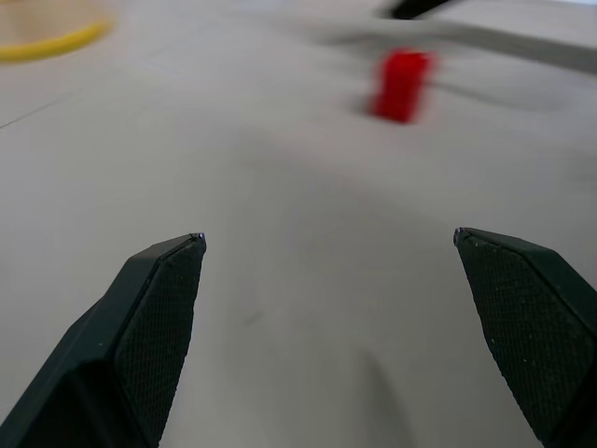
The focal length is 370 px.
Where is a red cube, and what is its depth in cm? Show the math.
Pixel: (403, 84)
Edge pixels: (378, 79), (423, 90)
Apparent size = sqrt((423 - 378)^2 + (90 - 79)^2) = 46 px
Physical size: about 3.0 cm
Depth = focal length * physical size / apparent size = 370 * 3.0 / 46 = 24.1 cm
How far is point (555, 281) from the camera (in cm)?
6.7
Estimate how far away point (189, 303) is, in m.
0.089
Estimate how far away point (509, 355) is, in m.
0.077
